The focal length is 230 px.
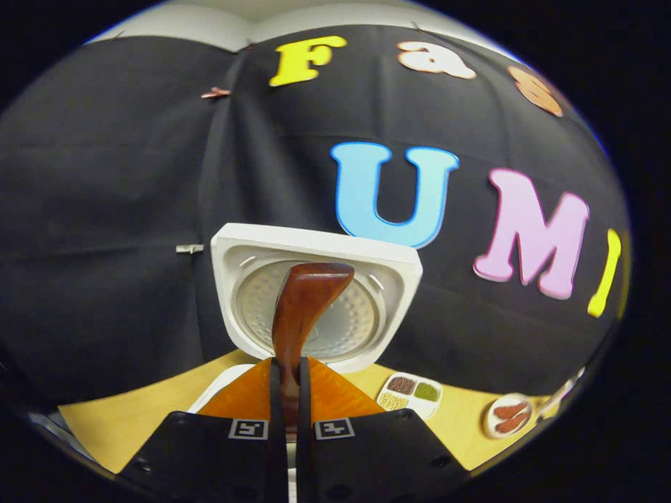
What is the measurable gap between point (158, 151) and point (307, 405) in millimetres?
958

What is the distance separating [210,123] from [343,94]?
0.545 m

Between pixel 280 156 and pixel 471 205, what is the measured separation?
21.78 inches

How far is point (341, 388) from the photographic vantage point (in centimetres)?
9.6

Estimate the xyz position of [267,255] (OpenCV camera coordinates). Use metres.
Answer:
(-0.065, 0.005, 0.215)

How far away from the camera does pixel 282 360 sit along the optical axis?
0.111 m

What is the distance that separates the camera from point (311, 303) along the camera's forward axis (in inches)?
4.02

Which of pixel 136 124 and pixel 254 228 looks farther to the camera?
pixel 136 124

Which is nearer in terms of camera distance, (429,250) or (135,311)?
(429,250)

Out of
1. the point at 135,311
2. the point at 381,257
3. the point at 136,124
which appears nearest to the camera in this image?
the point at 381,257

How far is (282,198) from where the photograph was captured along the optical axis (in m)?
0.640

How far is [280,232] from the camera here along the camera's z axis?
0.222 m

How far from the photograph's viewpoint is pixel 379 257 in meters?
0.199

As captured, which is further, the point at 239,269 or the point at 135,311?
the point at 135,311

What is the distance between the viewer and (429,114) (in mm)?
475

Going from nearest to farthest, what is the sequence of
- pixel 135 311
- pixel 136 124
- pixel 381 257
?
1. pixel 381 257
2. pixel 136 124
3. pixel 135 311

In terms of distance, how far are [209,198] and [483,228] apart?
2.792 feet

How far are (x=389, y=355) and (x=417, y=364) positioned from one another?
0.098 meters

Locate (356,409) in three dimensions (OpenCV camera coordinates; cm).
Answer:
(1.4, 7.5, 7.5)

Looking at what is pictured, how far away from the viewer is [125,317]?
58.4cm

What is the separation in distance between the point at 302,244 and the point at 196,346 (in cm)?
98.6

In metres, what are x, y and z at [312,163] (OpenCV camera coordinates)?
(-0.056, -0.283, 0.602)

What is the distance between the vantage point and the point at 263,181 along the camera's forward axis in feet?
2.103
